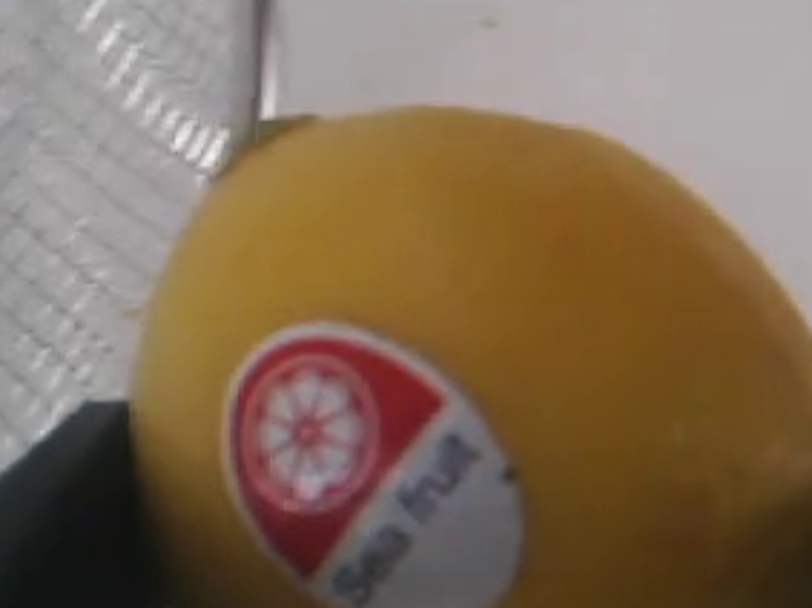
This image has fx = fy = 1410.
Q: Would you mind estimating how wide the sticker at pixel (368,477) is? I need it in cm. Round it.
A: around 2 centimeters
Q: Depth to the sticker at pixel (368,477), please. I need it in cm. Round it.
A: around 9 centimeters
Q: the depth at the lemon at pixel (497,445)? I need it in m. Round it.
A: around 0.09 meters
